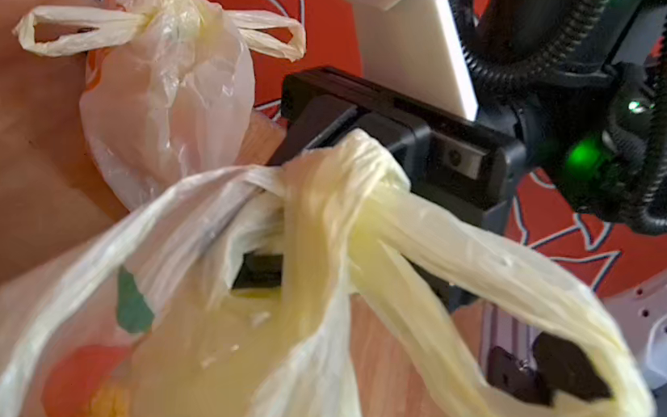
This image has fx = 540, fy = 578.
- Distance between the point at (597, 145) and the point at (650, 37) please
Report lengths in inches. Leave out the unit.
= 1.9
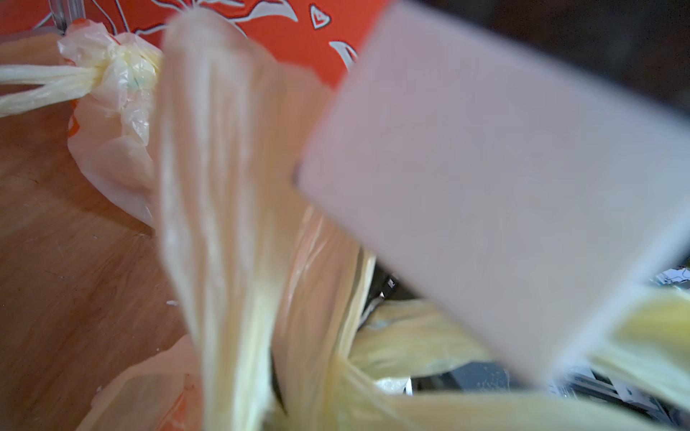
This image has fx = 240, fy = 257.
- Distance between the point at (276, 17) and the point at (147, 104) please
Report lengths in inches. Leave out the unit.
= 13.4
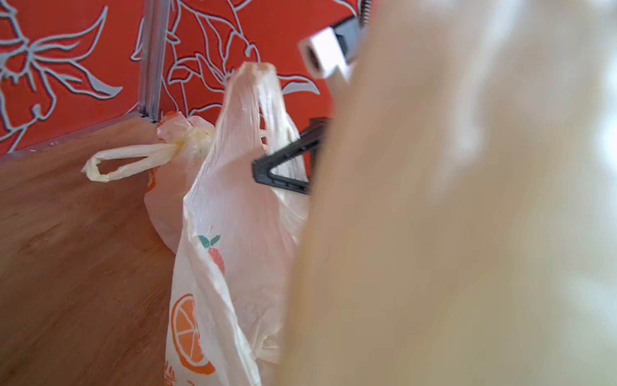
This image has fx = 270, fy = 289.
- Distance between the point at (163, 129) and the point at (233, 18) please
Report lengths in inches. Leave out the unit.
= 14.1
